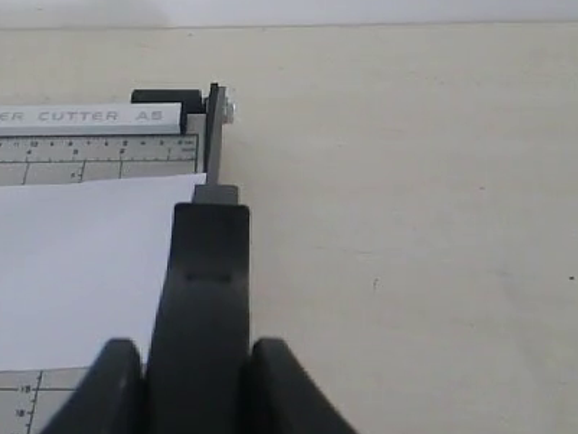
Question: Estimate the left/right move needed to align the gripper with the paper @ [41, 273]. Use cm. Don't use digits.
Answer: Left: seven centimetres

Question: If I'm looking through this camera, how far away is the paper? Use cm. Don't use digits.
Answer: Thirty-three centimetres

